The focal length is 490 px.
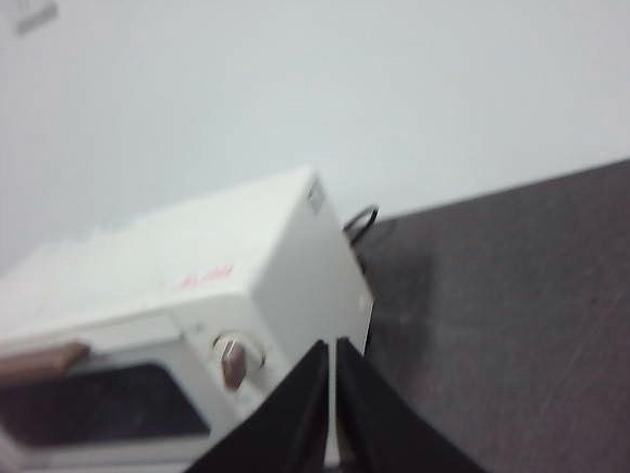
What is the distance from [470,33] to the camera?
0.612 m

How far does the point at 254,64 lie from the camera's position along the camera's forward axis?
679 mm

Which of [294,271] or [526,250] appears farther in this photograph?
[526,250]

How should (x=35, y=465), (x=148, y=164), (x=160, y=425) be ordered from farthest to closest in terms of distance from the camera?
(x=148, y=164), (x=35, y=465), (x=160, y=425)

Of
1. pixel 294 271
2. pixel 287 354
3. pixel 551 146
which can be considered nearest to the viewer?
pixel 287 354

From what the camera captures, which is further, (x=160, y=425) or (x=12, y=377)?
(x=160, y=425)

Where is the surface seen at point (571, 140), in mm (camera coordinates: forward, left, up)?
(653, -345, 130)

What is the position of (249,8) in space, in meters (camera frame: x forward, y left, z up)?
(0.645, 0.085, 0.297)

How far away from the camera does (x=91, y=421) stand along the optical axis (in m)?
0.433

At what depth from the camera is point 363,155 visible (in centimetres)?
71.4

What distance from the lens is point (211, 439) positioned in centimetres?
40.5

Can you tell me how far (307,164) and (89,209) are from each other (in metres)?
0.392

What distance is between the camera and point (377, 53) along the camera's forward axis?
643mm

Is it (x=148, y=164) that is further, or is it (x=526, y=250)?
(x=148, y=164)

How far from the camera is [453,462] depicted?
71mm

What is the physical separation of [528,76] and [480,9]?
0.346ft

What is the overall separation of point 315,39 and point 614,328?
48.4 centimetres

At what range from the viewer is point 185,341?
340 millimetres

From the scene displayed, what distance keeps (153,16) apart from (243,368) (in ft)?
1.770

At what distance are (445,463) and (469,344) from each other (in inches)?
16.94

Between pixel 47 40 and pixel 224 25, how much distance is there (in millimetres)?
267

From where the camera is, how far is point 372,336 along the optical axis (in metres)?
0.536

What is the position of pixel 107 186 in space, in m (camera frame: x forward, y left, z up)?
(0.820, 0.341, 0.081)
